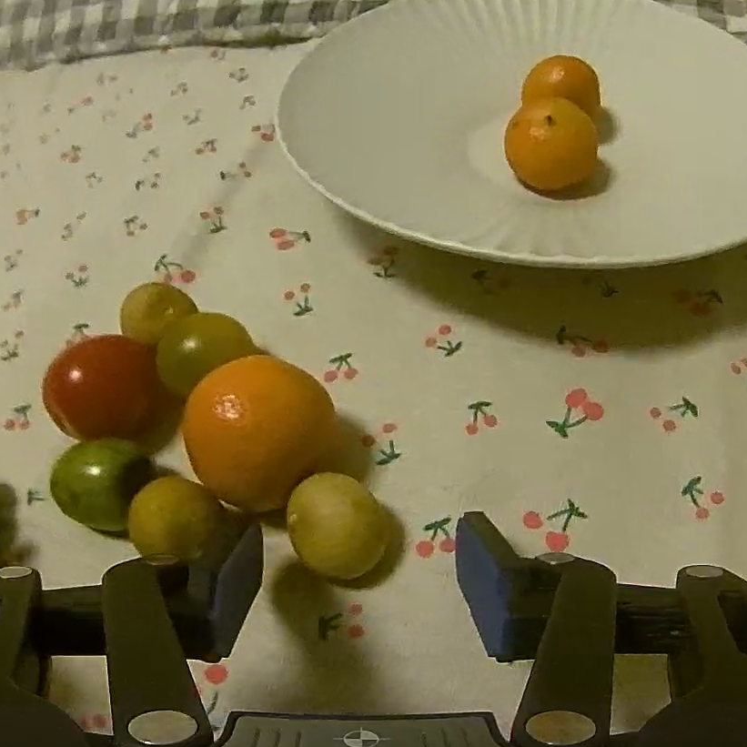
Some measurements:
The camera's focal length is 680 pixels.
Moving the green tomato at 98,481 over to the small yellow-green fruit at 337,525 requires a horizontal shift in the frame to the right.
In this photo, the way the red tomato at 100,386 must go, left or right, to reach the small yellow-green fruit at 337,525 is right.
In the frame, the white plate at 379,138 relative to the red tomato at 100,386 is on the right.
Considering only the image's vertical axis, the way the white plate at 379,138 lies from the green tomato at 98,481 is up.
the small yellow-green fruit at 337,525 is the destination; in depth from the camera, the white plate at 379,138 goes closer
The red tomato at 100,386 is the target; the vertical direction the white plate at 379,138 needs to travel in the image is down.
